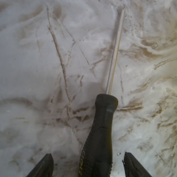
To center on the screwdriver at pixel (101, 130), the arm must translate right.
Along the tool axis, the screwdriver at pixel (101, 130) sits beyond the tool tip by 0.3 in.
